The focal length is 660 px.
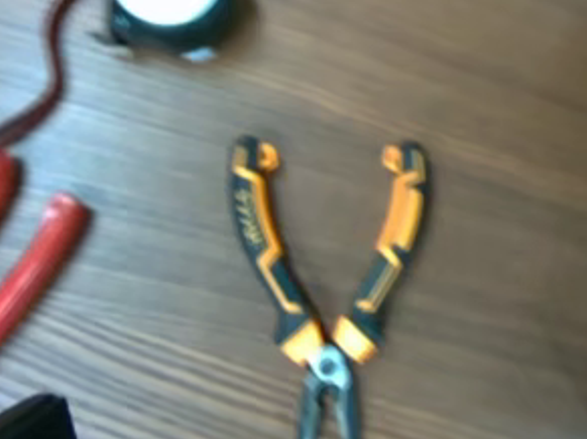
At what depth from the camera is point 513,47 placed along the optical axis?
32.2 centimetres

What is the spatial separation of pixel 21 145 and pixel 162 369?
0.119m

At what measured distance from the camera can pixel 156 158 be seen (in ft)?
1.030

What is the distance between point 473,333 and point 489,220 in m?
0.056

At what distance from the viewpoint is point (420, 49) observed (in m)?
0.320

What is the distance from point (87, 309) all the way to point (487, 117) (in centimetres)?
20.9

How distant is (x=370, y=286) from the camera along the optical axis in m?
0.293

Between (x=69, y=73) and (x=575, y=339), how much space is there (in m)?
0.274

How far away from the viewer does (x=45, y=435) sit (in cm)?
9.4

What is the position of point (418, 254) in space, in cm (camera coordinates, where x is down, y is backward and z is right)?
(1.7, -31.3, 6.1)

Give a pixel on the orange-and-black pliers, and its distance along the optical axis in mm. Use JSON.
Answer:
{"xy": [327, 369], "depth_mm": 294}

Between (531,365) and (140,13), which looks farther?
(531,365)

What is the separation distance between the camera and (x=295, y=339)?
0.291m

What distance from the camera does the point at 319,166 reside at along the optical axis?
0.315 metres

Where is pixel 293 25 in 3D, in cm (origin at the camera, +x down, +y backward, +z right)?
(-9.5, -32.0, 0.1)

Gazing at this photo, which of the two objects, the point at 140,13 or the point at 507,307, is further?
the point at 507,307

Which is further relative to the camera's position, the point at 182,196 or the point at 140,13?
the point at 182,196

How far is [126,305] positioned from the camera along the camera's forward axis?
30.9 cm
